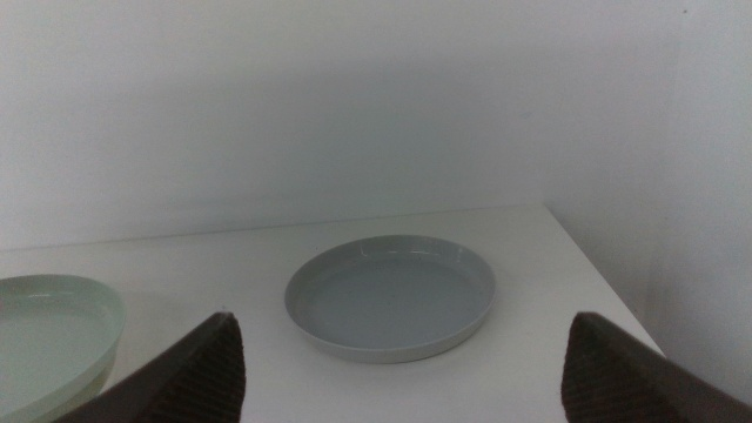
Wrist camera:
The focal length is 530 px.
[INFO] forward reach from the fingertips to the grey bowl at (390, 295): 33 centimetres
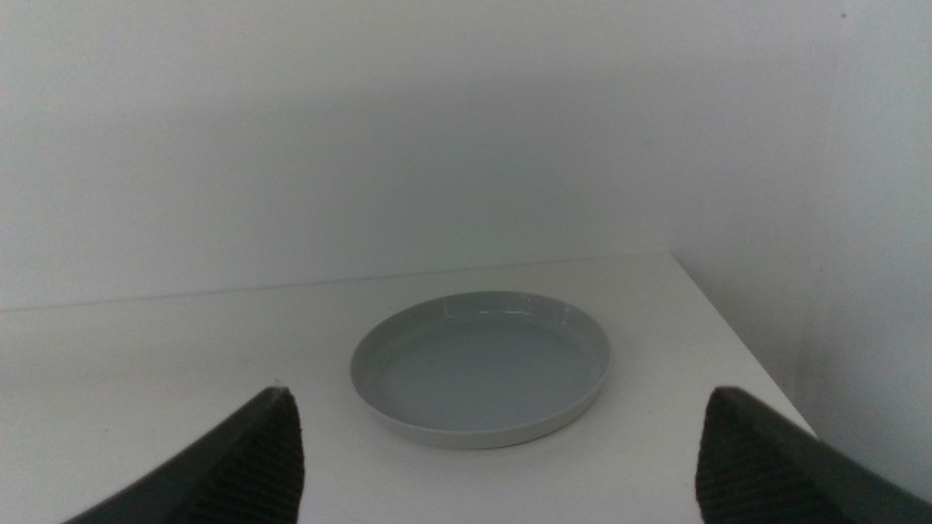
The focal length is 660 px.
[INFO] forward reach from the fingertips to the grey bowl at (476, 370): 33 centimetres
